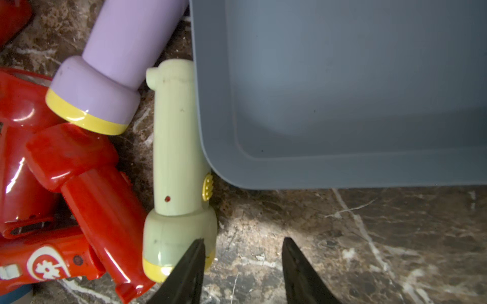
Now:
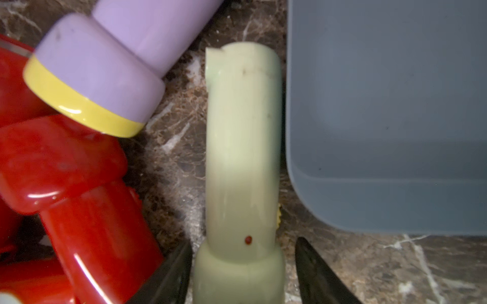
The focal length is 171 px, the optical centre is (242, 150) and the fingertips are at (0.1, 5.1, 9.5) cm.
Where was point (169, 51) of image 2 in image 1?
[134, 72]
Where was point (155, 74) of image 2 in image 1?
[129, 89]
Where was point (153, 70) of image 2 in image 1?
[126, 87]
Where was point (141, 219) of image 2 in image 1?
[132, 196]
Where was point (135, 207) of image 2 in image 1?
[126, 186]
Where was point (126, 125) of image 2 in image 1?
[111, 126]
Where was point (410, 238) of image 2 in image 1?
[348, 208]
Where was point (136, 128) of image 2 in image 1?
[120, 128]
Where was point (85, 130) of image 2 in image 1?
[85, 132]
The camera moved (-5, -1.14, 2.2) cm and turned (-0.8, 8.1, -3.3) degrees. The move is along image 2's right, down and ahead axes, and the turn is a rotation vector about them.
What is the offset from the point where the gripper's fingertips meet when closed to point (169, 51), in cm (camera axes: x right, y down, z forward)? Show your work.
Same point in image 1: (134, 72)
Lens distortion: small
With the camera's turn undone = (134, 72) rotated by (0.8, -8.1, 3.3) degrees = (101, 53)
Disparity in x = 101 - 169 = -68 px
Pixels from centre = 101 - 242 = -141 px
Depth = (focal length * move right - pixels from centre * move ahead) / disparity = (171 * (-5) - (-141) * 2.2) / (-68) = (-855 - (-310.2)) / (-68) = -544.8 / (-68) = 8.0 cm
Right of the camera ~ -3.4 cm
Down from the camera ~ -4.4 cm
Offset = (right, down, depth) - fingertips = (-3.4, -4.4, 8.0) - (0.1, 5.1, 9.5) = (-3.5, -9.5, -1.5) cm
Between the fingers? no
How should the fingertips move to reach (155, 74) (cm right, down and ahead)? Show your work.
Same point in image 1: (129, 89)
Lens distortion: small
With the camera's turn undone = (129, 89) rotated by (0.8, -8.1, 3.3) degrees = (94, 71)
Disparity in x = 94 - 155 = -61 px
Pixels from centre = 94 - 242 = -148 px
Depth = (focal length * move right - pixels from centre * move ahead) / disparity = (171 * (-5) - (-148) * 2.2) / (-61) = (-855 - (-325.6)) / (-61) = -529.4 / (-61) = 8.7 cm
Right of the camera ~ -4.4 cm
Down from the camera ~ -3.6 cm
Offset = (right, down, depth) - fingertips = (-4.4, -3.6, 8.7) - (0.1, 5.1, 9.5) = (-4.5, -8.7, -0.8) cm
Between the fingers? no
